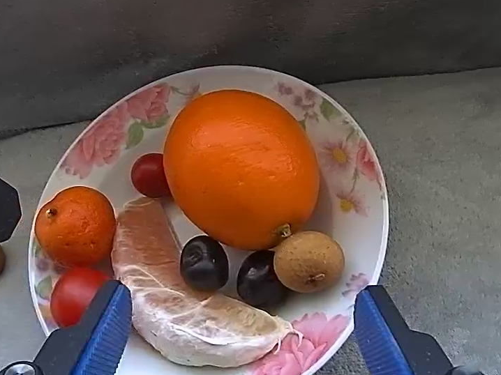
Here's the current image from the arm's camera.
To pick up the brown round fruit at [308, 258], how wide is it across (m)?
0.027 metres
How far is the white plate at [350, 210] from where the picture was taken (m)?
0.184 metres
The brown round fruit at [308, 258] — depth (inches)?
6.3 inches
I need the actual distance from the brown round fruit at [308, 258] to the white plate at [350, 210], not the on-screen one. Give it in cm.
3.7 centimetres
